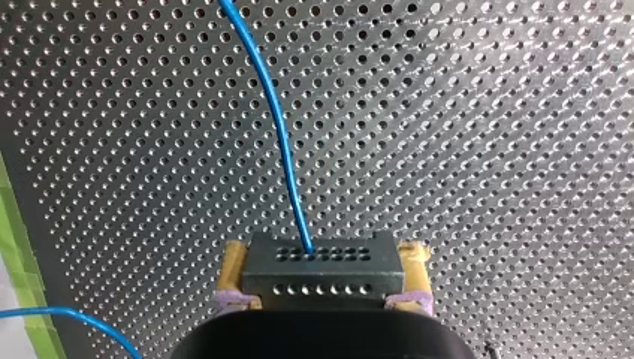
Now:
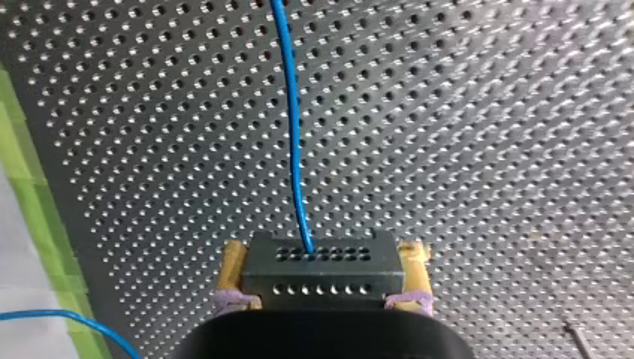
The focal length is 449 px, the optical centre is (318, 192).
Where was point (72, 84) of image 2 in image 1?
[38, 98]
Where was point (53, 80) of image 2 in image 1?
[21, 93]
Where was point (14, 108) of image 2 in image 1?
out of view
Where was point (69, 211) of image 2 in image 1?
[31, 213]
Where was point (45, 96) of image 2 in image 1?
[14, 108]
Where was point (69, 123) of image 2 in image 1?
[34, 133]
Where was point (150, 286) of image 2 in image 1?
[102, 288]
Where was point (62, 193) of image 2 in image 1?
[24, 196]
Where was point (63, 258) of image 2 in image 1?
[23, 256]
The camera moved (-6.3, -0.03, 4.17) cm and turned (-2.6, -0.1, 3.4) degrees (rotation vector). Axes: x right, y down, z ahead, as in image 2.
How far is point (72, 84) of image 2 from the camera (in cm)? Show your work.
Match in image 1: (38, 98)
Lens distortion: small
Without the rotation = (38, 98) rotated by (2.6, 0.1, -3.4) degrees = (31, 94)
Shift in x = 31 - 72 = -41 px
Pixels from centre = 31 - 318 = -287 px
Depth = (focal length * move right - pixels from centre * move ahead) / shift = (449 * (-6.3) - (-287) * 4.17) / (-41) = (-2828.7 - (-1196.79)) / (-41) = -1631.91 / (-41) = 39.8 cm
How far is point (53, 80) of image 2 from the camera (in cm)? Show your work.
Match in image 1: (21, 93)
Lens distortion: small
Without the rotation = (21, 93) rotated by (2.6, 0.1, -3.4) degrees = (13, 90)
Shift in x = 13 - 53 = -40 px
Pixels from centre = 13 - 318 = -305 px
Depth = (focal length * move right - pixels from centre * move ahead) / shift = (449 * (-6.3) - (-305) * 4.17) / (-40) = (-2828.7 - (-1271.85)) / (-40) = -1556.85 / (-40) = 38.9 cm
